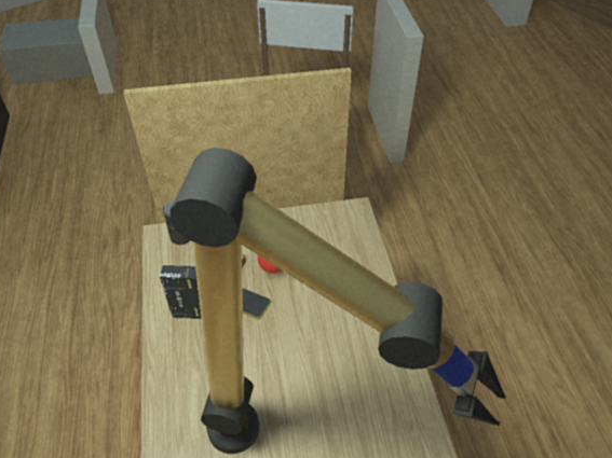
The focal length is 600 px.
Q1. Is the box at (181, 291) or is the spot at (324, 208) the farther one from the camera? Return JSON.
A1. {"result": "spot at (324, 208)"}

Q2. Q: distance between the spot at (468, 342) and the box at (181, 291)? Measure in meters. Return JSON.
A2. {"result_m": 1.43}

Q3. Along the viewing direction, how far away is the spot at (209, 320)? Measure in meters. Return JSON.
A3. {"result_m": 0.93}

Q4. From where this photo was taken, how far away is the spot at (468, 342)? Measure in meters. Return JSON.
A4. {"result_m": 2.43}

Q5. Quick one: depth of the spot at (272, 286)? Measure in meters. Return JSON.
A5. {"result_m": 1.59}

Q6. How far away from the viewer does the spot at (218, 336) sit? Measure in meters. Return JSON.
A6. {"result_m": 0.96}

Q7. At what distance from the camera does the spot at (75, 263) appear? Measure in meters. Return JSON.
A7. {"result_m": 2.72}

Q8. What's the range from the camera to the spot at (295, 222)? Measure in meters. Return JSON.
A8. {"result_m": 0.79}

